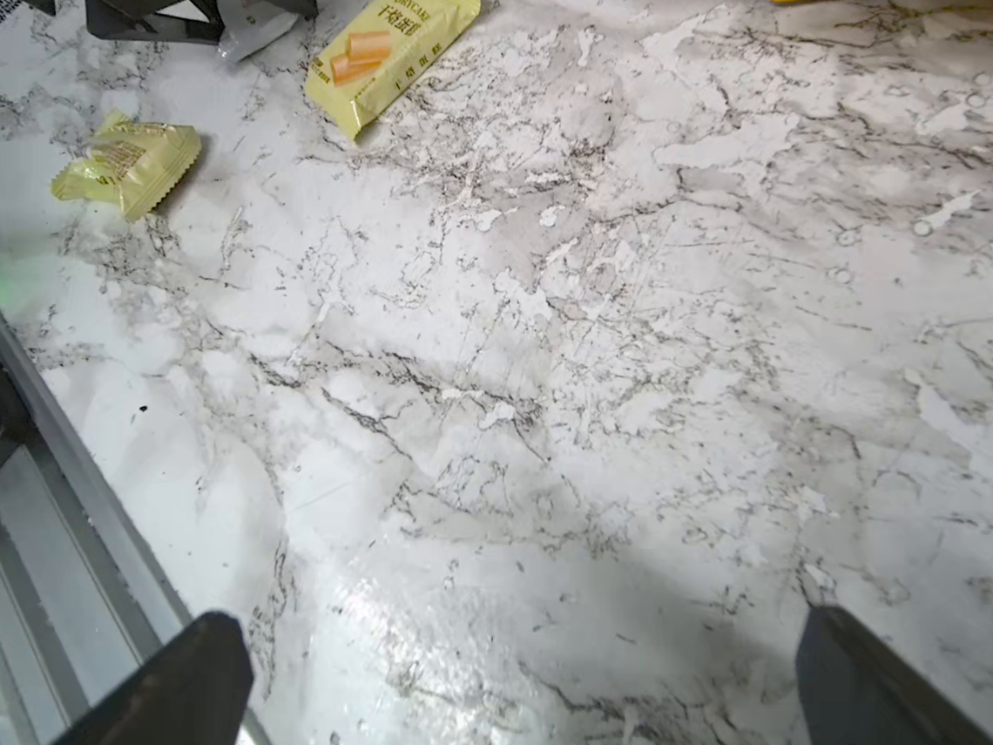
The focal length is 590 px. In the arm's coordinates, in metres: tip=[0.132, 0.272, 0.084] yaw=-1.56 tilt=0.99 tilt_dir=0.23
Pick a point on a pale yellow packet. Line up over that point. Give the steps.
Pale yellow packet: pixel (422, 10)
Where the gripper would land: (610, 651)
Error right in the image ≈ -0.069 m
Error up in the image ≈ 0.248 m
Image right, in the arm's axes = (cos(yaw), sin(yaw)) = (cos(-1.56), sin(-1.56)) = (0.011, -1.000)
Image up, in the arm's axes = (-sin(yaw), cos(yaw)) = (1.000, 0.011)
Move = error right × image right + error up × image up = -0.069 × (0.011, -1.000) + 0.248 × (1.000, 0.011) = (0.247, 0.072) m
New position = tip + move = (0.132, 0.272) + (0.247, 0.072) = (0.379, 0.344) m
Length of the move = √(0.247² + 0.072²) = 0.257 m
Lined up to begin with (within 0.02 m)? 0.257 ≥ 0.02, so no
